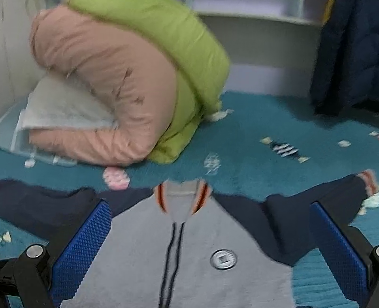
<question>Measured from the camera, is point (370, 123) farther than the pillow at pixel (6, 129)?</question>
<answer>Yes</answer>
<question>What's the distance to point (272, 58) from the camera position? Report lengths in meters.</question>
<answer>1.031 m</answer>
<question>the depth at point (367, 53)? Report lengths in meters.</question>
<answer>0.631 m</answer>
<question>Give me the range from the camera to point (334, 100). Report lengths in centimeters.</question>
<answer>77.5 cm</answer>
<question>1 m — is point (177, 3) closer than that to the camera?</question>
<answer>Yes</answer>
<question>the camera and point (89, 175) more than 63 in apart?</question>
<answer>No</answer>
